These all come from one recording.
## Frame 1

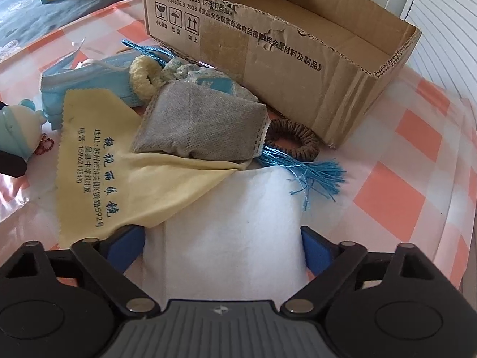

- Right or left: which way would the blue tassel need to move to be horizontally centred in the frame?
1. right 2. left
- 2
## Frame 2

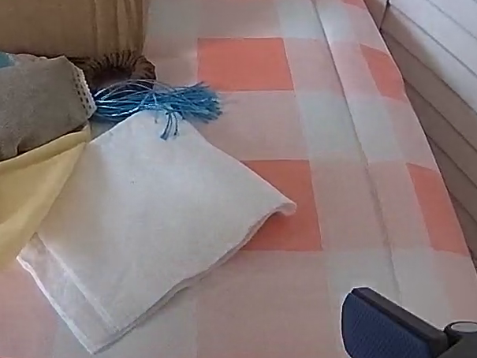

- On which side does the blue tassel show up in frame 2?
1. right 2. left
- 2
